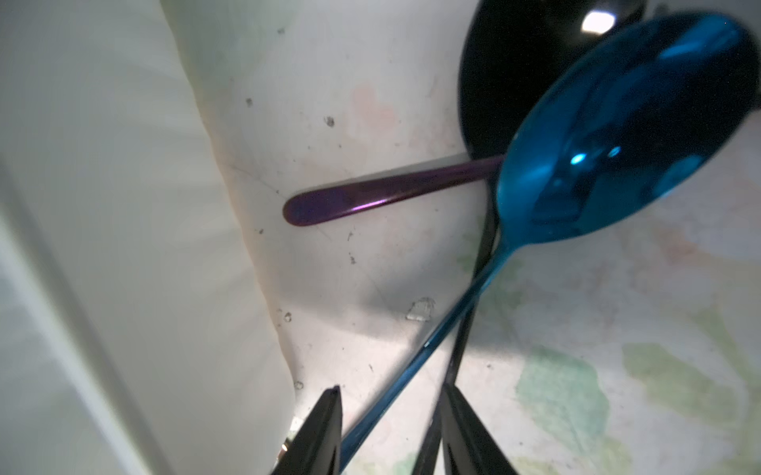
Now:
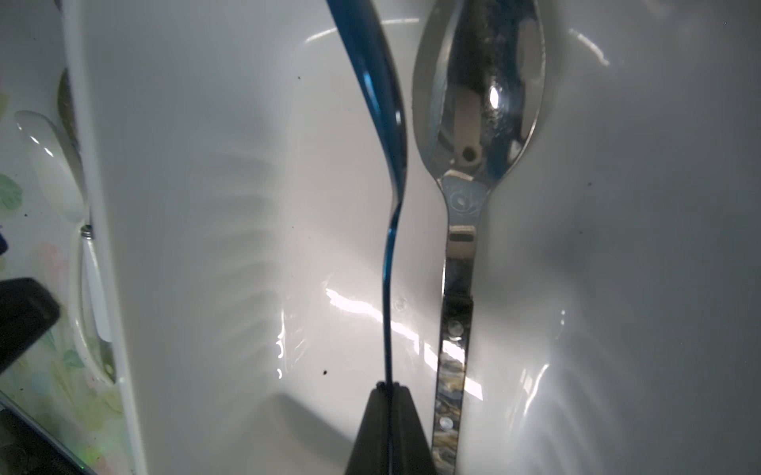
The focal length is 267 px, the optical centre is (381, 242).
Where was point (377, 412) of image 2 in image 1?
on the gripper
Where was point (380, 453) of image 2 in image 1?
on the gripper
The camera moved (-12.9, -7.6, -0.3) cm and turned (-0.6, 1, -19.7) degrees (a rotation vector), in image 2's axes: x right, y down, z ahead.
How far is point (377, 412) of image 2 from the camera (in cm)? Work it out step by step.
In image 1: it moves with the camera, so can't triangulate
Depth ≈ 7.8 cm
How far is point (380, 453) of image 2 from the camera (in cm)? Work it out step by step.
In image 1: it moves with the camera, so can't triangulate
Depth ≈ 6.4 cm
